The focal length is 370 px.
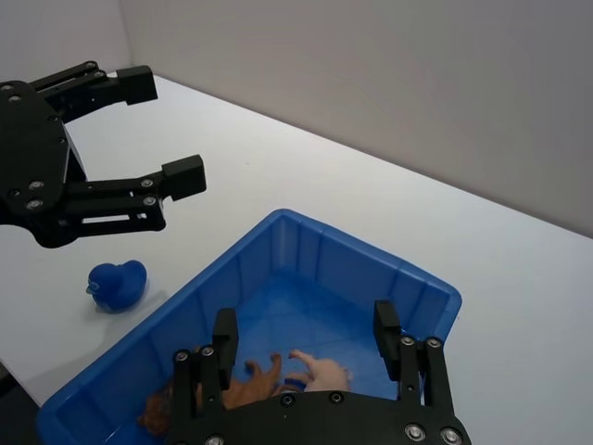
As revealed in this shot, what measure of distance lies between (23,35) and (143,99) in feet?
1.963

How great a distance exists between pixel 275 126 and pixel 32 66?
17.59 inches

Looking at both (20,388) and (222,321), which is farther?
(20,388)

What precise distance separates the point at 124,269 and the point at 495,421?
0.337m

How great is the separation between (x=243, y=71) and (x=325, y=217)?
0.347 m

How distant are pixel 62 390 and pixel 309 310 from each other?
20.2 cm

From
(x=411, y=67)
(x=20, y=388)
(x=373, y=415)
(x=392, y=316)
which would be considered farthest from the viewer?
(x=411, y=67)

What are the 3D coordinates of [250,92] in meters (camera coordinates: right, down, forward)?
(-0.079, -0.237, 0.662)

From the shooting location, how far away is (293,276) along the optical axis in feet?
1.220

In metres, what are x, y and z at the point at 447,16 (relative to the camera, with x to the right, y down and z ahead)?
(0.180, -0.243, 0.425)

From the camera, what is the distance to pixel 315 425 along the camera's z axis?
4.07 inches

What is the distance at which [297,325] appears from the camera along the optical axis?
332mm

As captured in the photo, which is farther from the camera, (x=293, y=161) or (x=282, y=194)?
(x=293, y=161)

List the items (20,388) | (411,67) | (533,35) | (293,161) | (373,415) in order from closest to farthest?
(373,415)
(20,388)
(533,35)
(411,67)
(293,161)

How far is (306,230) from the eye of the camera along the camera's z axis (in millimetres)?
336

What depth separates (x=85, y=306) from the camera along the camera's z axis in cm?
34.3

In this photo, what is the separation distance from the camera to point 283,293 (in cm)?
35.7

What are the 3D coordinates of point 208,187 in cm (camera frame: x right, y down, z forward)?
(-11.4, -4.7, 49.0)

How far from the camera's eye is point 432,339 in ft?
0.497

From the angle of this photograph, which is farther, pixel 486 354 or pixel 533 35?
pixel 533 35

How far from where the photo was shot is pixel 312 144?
1.942ft

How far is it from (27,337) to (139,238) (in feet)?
0.458

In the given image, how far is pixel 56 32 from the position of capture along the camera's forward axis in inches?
25.63
